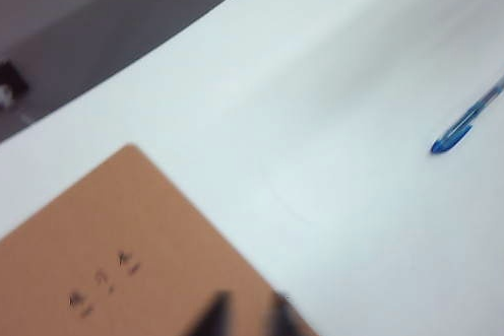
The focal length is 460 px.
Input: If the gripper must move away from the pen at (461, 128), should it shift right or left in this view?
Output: left
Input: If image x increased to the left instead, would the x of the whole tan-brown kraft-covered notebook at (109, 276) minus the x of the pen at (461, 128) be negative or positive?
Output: positive
